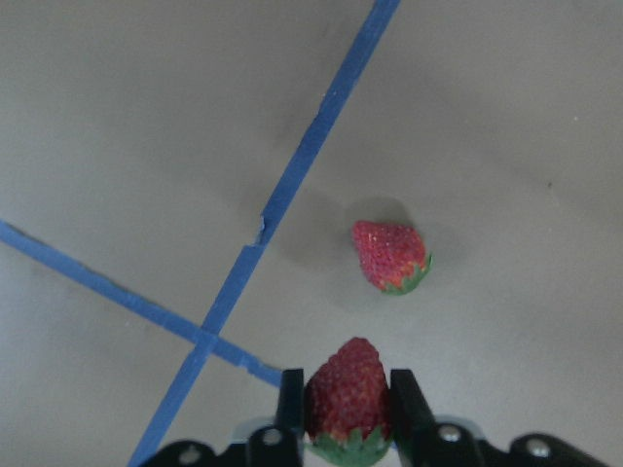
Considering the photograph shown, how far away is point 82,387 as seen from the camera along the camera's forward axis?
23.4cm

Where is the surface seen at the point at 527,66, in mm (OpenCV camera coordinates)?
(97, -76, 204)

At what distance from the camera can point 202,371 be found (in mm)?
231

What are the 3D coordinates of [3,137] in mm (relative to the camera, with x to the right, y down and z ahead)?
(-146, -46, 213)

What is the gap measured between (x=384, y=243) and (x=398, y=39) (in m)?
0.092

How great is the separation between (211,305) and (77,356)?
76 mm

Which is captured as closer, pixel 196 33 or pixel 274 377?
pixel 196 33

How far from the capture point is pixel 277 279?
22.2 centimetres

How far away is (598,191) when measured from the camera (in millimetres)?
213

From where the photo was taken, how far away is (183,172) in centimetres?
21.4

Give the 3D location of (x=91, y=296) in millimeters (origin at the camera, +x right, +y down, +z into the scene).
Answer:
(-111, 30, 225)

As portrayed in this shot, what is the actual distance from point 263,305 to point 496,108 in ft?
0.473

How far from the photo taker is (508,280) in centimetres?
22.0

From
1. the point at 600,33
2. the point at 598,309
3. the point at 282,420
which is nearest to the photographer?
the point at 282,420

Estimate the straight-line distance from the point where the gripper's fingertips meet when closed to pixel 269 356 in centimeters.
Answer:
7.7

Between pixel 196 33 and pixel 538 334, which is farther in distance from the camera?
pixel 538 334

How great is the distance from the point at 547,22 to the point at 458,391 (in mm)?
180

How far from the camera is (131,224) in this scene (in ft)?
0.718

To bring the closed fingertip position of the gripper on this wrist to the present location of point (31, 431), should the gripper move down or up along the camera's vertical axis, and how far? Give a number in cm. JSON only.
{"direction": "down", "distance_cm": 4.7}

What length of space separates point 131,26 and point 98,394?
182mm

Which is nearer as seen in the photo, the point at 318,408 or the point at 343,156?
the point at 318,408

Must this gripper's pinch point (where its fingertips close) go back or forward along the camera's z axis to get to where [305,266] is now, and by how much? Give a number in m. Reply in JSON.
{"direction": "forward", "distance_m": 0.060}

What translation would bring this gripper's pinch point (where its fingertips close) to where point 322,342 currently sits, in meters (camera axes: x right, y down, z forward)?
(-0.007, -0.004, 0.067)

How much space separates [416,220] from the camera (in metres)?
0.216

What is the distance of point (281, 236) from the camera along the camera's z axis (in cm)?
21.9

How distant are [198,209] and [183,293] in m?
0.043

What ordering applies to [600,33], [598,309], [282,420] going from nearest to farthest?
1. [282,420]
2. [600,33]
3. [598,309]
